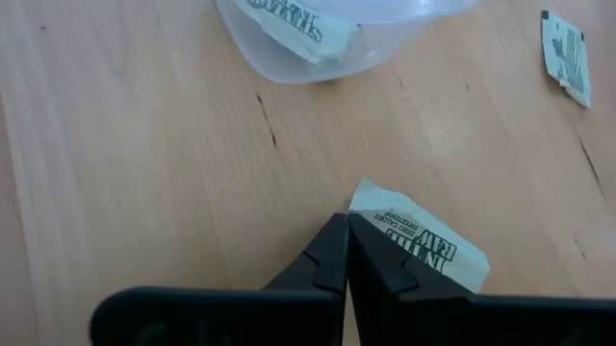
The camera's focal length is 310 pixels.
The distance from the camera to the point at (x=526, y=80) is 16.6 cm.
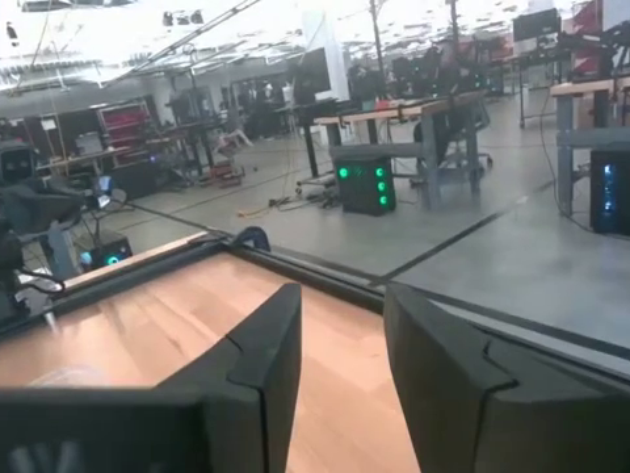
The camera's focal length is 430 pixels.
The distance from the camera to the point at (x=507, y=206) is 349.0 cm.
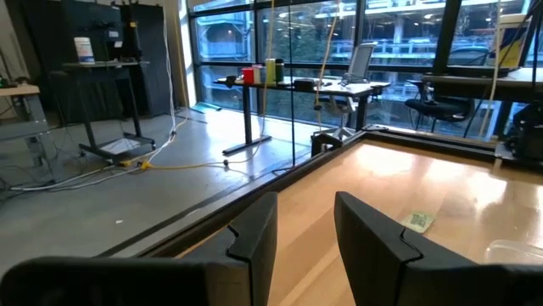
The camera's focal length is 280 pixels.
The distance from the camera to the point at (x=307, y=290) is 30.0 cm.
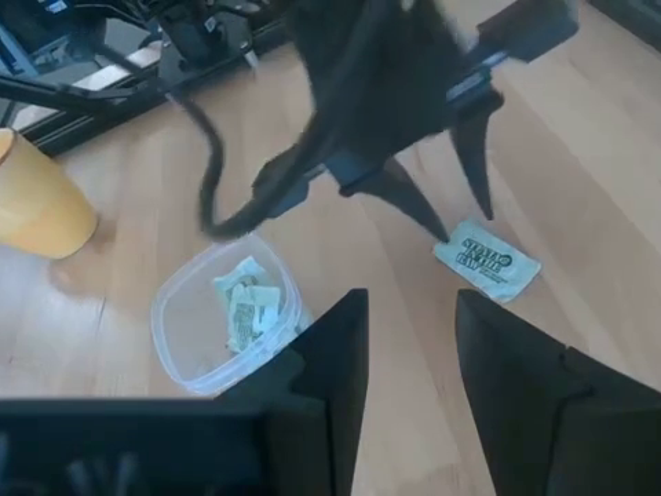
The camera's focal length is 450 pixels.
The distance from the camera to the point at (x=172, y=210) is 43.6 cm.
